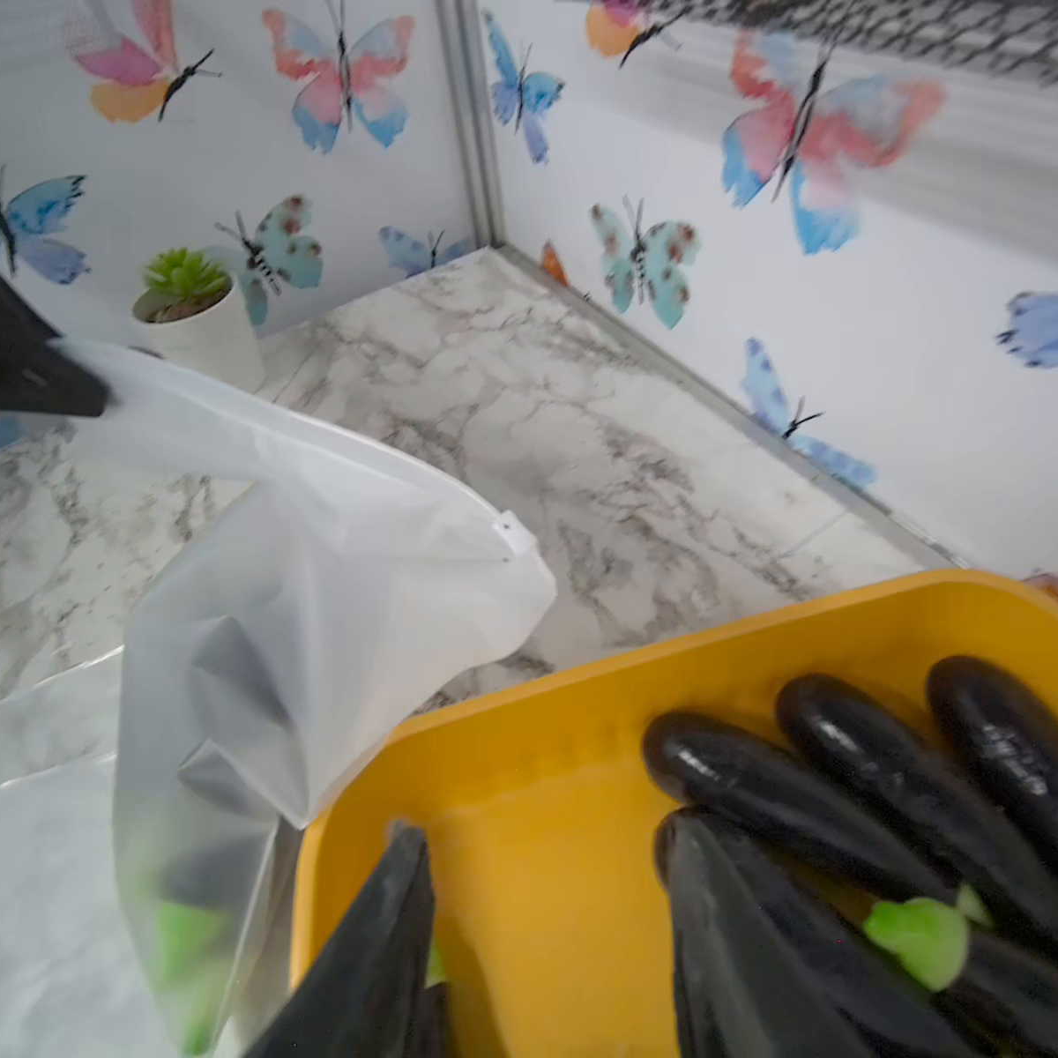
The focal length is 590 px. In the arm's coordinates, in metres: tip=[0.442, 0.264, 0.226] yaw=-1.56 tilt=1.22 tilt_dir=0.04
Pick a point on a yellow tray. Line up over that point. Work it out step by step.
Yellow tray: at (515, 773)
Spot straight below the gripper: (578, 1021)
Gap right in the picture ≈ -0.026 m
Gap up in the picture ≈ 0.090 m
Picture right, in the arm's axes = (cos(yaw), sin(yaw)) = (cos(-1.56), sin(-1.56)) = (0.011, -1.000)
Picture up, in the arm's axes = (-sin(yaw), cos(yaw)) = (1.000, 0.011)
Move = gap right * picture right + gap up * picture up = -0.026 * (0.011, -1.000) + 0.090 * (1.000, 0.011) = (0.090, 0.027) m
Target = tip + move = (0.442, 0.264) + (0.090, 0.027) = (0.532, 0.291) m
Distance to move = sqrt(0.090^2 + 0.027^2) = 0.094 m
Lined up before moving (within 0.02 m)? 0.094 >= 0.02, so no
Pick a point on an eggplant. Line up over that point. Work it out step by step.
Eggplant: at (1026, 762)
Spot straight below the gripper: (578, 1021)
Gap right in the picture ≈ 0.193 m
Gap up in the picture ≈ 0.075 m
Picture right, in the arm's axes = (cos(yaw), sin(yaw)) = (cos(-1.56), sin(-1.56)) = (0.011, -1.000)
Picture up, in the arm's axes = (-sin(yaw), cos(yaw)) = (1.000, 0.011)
Move = gap right * picture right + gap up * picture up = 0.193 * (0.011, -1.000) + 0.075 * (1.000, 0.011) = (0.077, -0.192) m
Target = tip + move = (0.442, 0.264) + (0.077, -0.192) = (0.519, 0.072) m
Distance to move = sqrt(0.077^2 + (-0.192)^2) = 0.207 m
Lined up before moving (within 0.02 m)? 0.207 >= 0.02, so no
